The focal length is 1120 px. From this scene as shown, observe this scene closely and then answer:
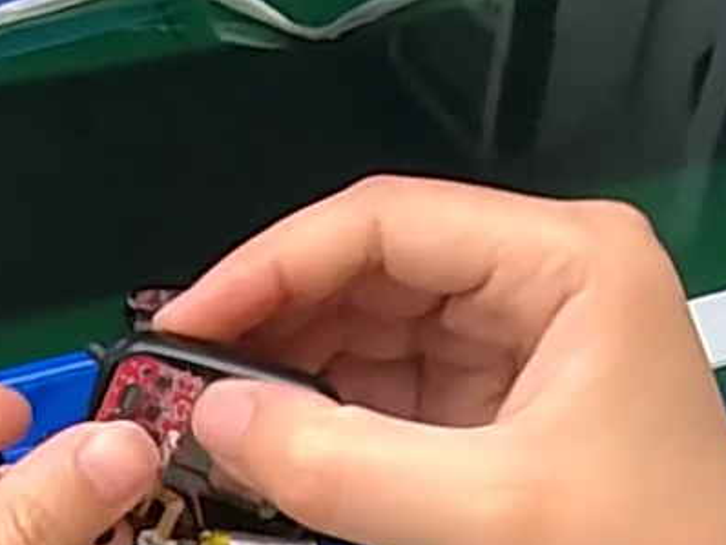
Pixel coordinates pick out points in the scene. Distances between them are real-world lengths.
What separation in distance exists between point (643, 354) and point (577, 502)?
0.03 meters

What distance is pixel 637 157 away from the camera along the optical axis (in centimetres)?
193.2

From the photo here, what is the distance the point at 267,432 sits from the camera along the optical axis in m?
0.18

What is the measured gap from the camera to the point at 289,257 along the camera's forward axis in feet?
0.62

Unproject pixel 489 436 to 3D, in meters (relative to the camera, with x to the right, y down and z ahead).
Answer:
(0.020, 0.026, 0.179)

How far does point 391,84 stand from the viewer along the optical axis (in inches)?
89.85

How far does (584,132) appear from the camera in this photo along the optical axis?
194.1cm

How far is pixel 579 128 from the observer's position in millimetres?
1936

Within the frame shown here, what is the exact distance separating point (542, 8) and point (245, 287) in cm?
169.7

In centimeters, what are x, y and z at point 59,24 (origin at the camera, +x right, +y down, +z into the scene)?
(-19.6, -16.0, 71.6)

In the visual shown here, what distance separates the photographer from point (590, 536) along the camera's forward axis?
173 millimetres

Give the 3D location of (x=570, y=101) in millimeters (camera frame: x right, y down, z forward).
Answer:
(346, -288, 1902)

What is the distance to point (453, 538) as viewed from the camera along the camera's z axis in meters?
0.17

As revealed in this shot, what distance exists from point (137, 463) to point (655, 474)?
0.08m

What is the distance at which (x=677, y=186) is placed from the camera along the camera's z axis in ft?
3.40

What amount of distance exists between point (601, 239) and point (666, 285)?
1.4cm
